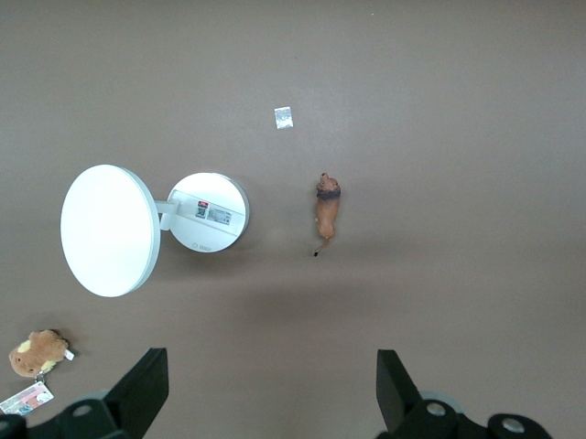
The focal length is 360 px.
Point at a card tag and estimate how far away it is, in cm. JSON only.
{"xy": [35, 395], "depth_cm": 58.4}
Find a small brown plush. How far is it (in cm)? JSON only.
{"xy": [35, 357], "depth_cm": 54.3}
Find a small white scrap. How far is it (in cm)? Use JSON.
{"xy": [284, 118], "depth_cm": 52.7}
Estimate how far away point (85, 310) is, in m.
0.571
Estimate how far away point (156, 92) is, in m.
0.523
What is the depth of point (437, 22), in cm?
50.6
